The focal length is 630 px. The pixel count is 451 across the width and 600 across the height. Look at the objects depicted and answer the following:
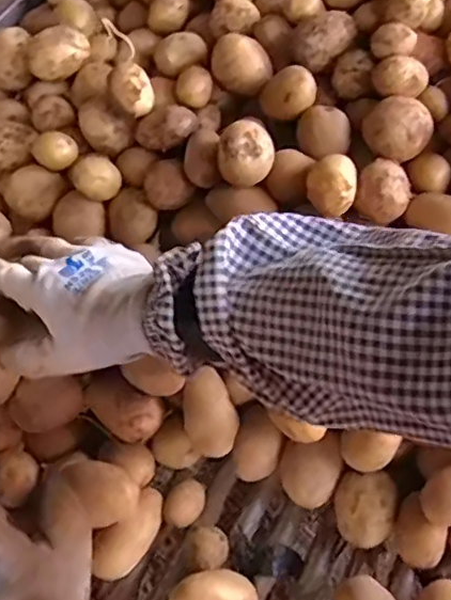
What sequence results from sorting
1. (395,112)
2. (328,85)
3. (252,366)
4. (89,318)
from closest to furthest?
1. (252,366)
2. (89,318)
3. (395,112)
4. (328,85)

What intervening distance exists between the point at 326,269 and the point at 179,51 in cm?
34.5

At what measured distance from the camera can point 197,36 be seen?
0.590 meters

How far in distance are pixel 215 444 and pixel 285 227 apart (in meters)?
0.192

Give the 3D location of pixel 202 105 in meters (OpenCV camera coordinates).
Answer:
(-0.021, -0.180, 0.571)

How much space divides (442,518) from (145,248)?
0.325 metres

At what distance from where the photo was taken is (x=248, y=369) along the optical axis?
38.4 cm

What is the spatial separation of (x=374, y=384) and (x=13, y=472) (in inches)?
12.61

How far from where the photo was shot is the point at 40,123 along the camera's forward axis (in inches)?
24.38

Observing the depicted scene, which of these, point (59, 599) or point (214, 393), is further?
point (214, 393)

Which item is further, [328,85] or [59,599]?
[328,85]

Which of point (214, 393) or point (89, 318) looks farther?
point (214, 393)

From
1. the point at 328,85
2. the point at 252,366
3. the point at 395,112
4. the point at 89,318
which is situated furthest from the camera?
the point at 328,85

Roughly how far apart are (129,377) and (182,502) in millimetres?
106

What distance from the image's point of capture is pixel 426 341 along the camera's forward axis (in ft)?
0.973

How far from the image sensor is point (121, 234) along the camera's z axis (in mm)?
573

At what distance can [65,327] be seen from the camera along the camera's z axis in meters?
0.436

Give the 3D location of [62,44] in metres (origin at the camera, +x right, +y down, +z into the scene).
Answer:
(-0.156, -0.247, 0.603)

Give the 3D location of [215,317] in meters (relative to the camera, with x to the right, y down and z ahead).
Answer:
(-0.005, 0.009, 0.372)

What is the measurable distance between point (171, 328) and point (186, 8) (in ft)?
1.281

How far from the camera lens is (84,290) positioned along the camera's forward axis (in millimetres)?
439

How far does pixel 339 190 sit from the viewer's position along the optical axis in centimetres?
48.1

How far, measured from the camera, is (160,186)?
546 millimetres
